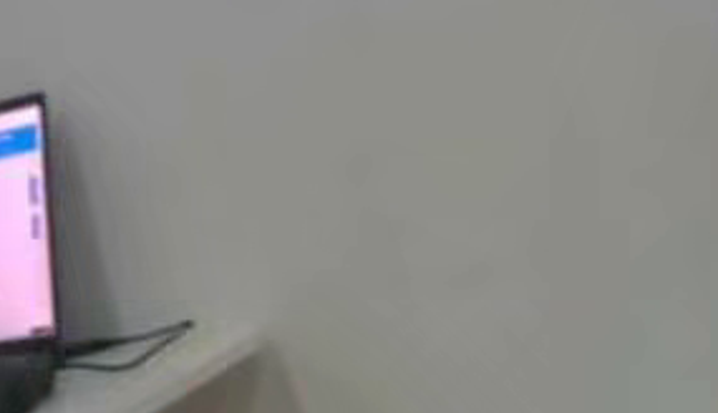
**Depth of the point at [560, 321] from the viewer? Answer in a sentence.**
The estimated depth of the point at [560, 321] from the camera is 27.1 in.

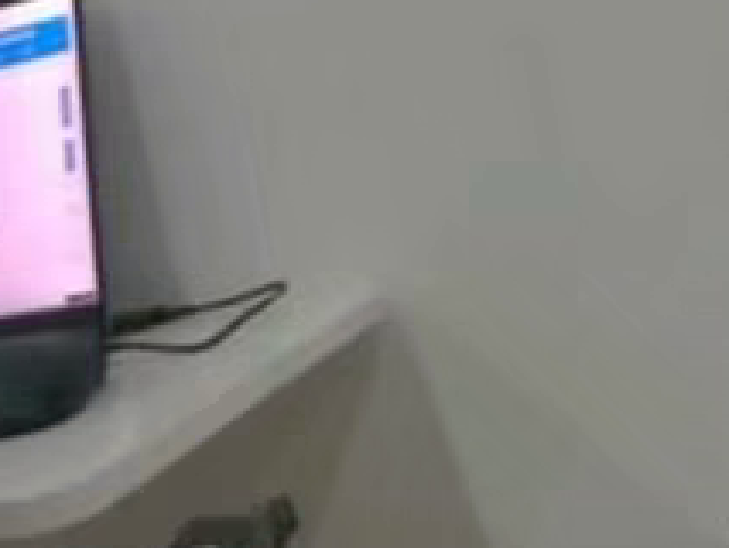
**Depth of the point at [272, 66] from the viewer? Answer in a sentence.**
The estimated depth of the point at [272, 66] from the camera is 30.6 in.

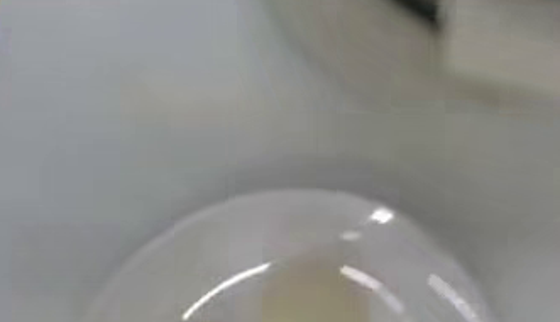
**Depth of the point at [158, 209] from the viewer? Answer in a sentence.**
The estimated depth of the point at [158, 209] from the camera is 15.6 in.

